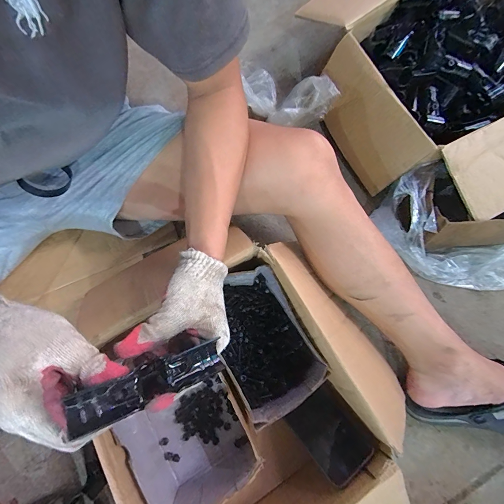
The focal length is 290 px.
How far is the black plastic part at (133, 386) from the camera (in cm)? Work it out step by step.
Endpoints: (66, 419), (219, 356)
Physical span ≈ 14.3 cm
Apparent span = √((219 − 66)² + (419 − 356)²) = 165 px
Distance = focal length × physical span / apparent span = 290 × 14.3 / 165 = 25.1 cm
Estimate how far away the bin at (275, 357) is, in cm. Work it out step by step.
Endpoints: (227, 275), (301, 404)
Physical span ≈ 22.0 cm
Apparent span = √((301 − 227)² + (404 − 275)²) = 149 px
Distance = focal length × physical span / apparent span = 290 × 22.0 / 149 = 42.8 cm
